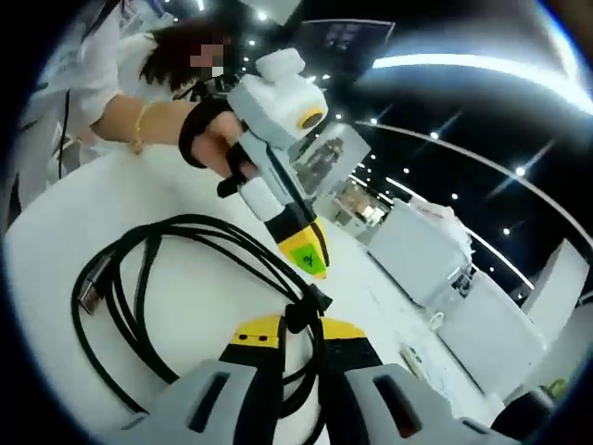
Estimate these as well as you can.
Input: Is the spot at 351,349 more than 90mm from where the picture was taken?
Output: No.
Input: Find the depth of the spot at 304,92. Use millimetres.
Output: 131mm.
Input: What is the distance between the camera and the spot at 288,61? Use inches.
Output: 4.6in.
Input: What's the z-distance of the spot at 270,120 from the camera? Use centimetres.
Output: 13.1cm.
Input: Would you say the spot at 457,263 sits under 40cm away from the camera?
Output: No.
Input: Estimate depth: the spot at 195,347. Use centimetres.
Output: 7.9cm.
